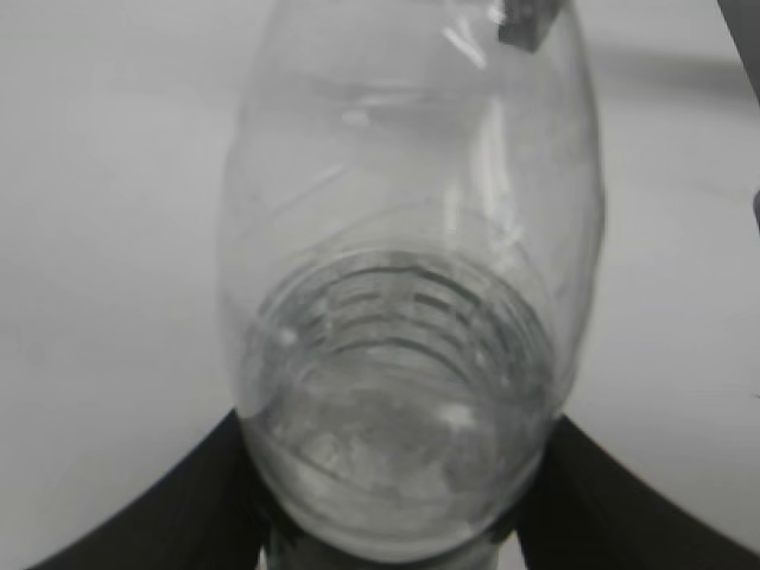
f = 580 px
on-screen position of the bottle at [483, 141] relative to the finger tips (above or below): Above.
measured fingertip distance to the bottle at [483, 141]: 8.5 inches.
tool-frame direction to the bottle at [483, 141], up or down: Up.
